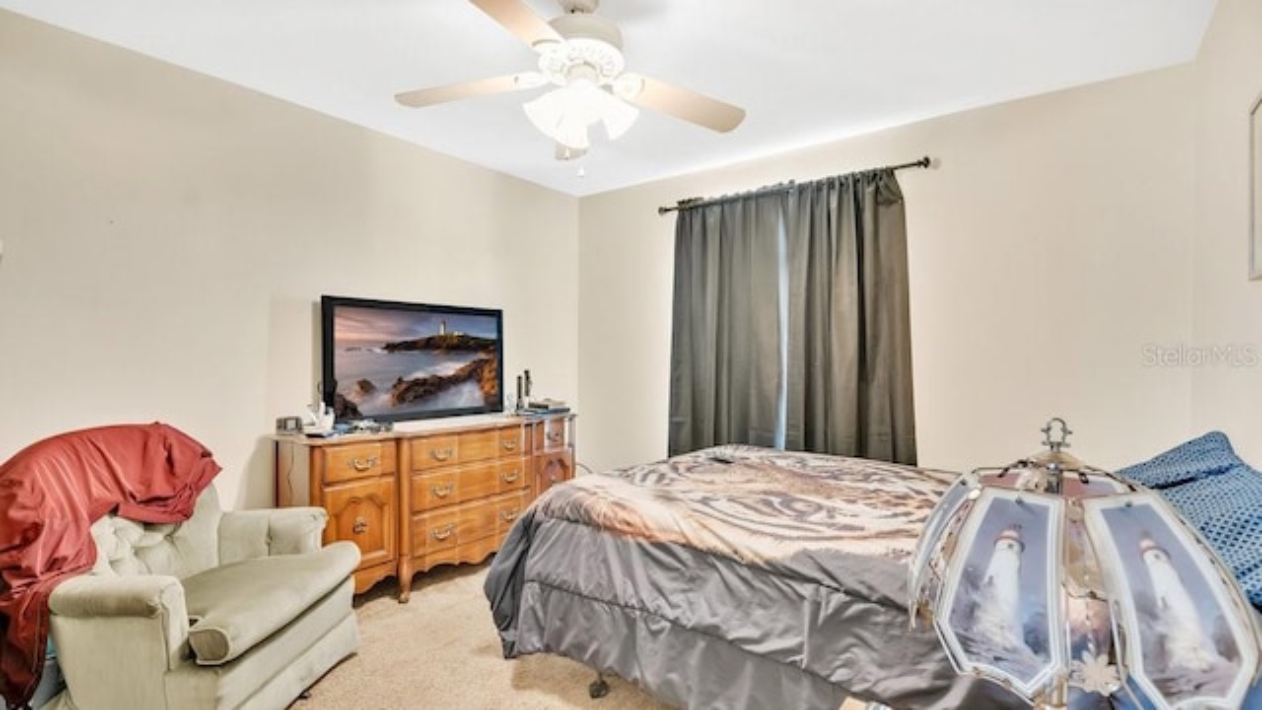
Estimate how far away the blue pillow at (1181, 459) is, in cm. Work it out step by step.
Edges: (1121, 476), (1228, 436)
True size ≈ 34.3 cm
Apparent size = sqrt((1228 - 1121)^2 + (476 - 436)^2) = 114 px
Focal length ≈ 570 px
Depth = focal length * true size / apparent size = 570 * 34.3 / 114 = 171.5 cm
